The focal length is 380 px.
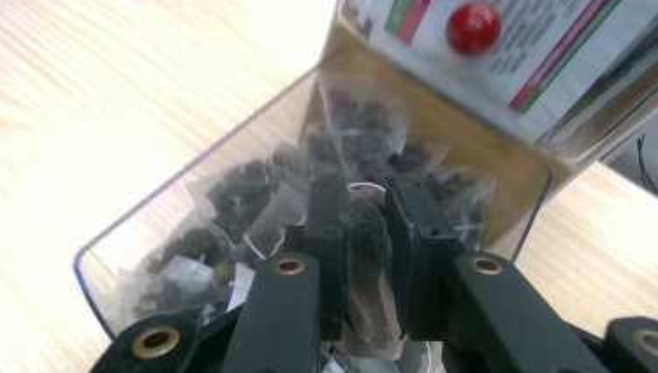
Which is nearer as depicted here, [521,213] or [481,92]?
[481,92]

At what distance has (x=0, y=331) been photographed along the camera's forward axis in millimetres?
153

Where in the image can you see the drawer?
(134, 257)

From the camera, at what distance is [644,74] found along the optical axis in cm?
12.0

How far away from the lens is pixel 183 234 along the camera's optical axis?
15.3 cm

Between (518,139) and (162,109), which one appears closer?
(518,139)

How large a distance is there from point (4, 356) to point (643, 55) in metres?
0.248

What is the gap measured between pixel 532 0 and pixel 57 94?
0.852 ft

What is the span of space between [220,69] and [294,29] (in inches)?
3.89

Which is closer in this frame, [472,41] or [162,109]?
[472,41]

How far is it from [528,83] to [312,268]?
0.107m

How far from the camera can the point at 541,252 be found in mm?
263

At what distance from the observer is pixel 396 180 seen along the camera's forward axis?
108 millimetres

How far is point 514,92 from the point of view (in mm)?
136

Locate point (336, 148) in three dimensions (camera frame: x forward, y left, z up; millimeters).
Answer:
(172, -4, 17)

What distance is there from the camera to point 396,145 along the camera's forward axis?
192mm

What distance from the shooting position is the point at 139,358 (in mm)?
54

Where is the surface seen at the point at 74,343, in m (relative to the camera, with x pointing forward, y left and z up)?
(0.157, 0.104, -0.065)
